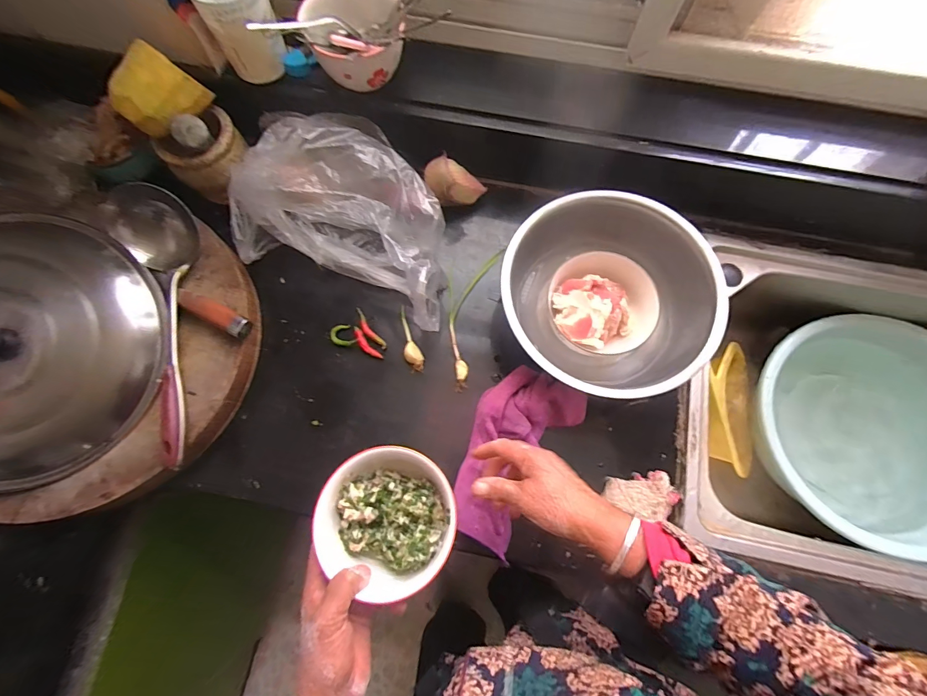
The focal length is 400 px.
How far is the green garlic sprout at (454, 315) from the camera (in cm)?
56.7
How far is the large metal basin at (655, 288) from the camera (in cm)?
52.4
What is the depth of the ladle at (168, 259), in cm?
48.0
